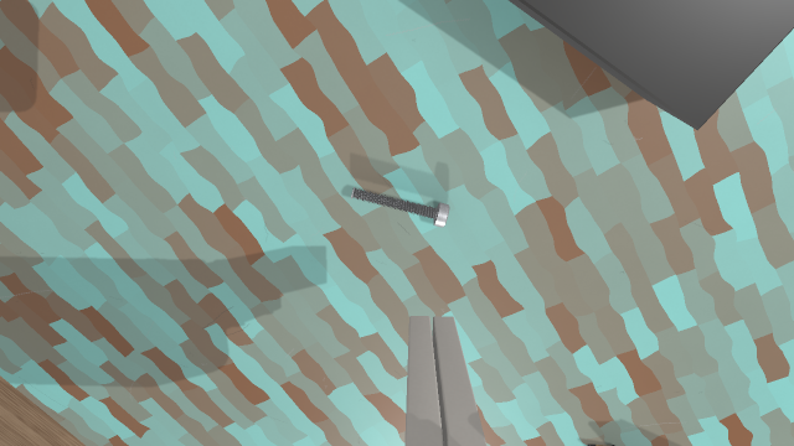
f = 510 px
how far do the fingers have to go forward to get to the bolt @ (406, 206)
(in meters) 0.062 meters in the pointing direction.
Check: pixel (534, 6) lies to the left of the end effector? no
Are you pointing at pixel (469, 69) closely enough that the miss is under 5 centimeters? no
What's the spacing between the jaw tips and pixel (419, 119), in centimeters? I estimate 8.4 centimeters.
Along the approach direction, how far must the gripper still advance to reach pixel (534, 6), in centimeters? Estimated 2.2 centimeters.
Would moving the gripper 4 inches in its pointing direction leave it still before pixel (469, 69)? no
